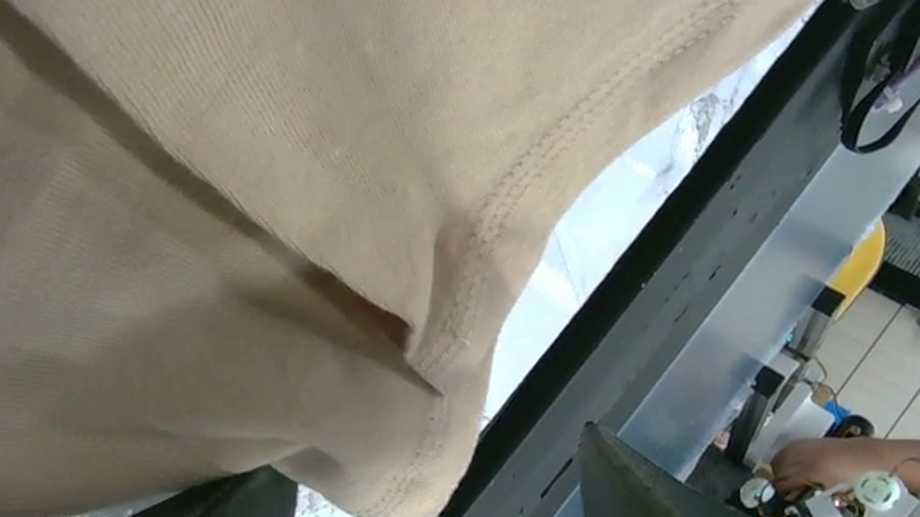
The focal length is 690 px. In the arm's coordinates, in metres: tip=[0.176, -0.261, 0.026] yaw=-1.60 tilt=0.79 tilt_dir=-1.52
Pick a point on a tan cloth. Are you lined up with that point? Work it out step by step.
Tan cloth: at (221, 193)
Spot straight below the gripper: (432, 441)
Offset right in the image ≈ -0.024 m
Offset up in the image ≈ 0.066 m
Image right, in the arm's axes = (cos(yaw), sin(yaw)) = (cos(-1.60), sin(-1.60)) = (-0.029, -1.000)
Image up, in the arm's axes = (-sin(yaw), cos(yaw)) = (1.000, -0.029)
Move = offset right * image right + offset up * image up = -0.024 * (-0.029, -1.000) + 0.066 * (1.000, -0.029) = (0.067, 0.022) m
New position = tip + move = (0.176, -0.261) + (0.067, 0.022) = (0.243, -0.239) m
Distance to move = sqrt(0.067^2 + 0.022^2) = 0.071 m
Lined up (within 0.02 m)? 0.071 >= 0.02, so no
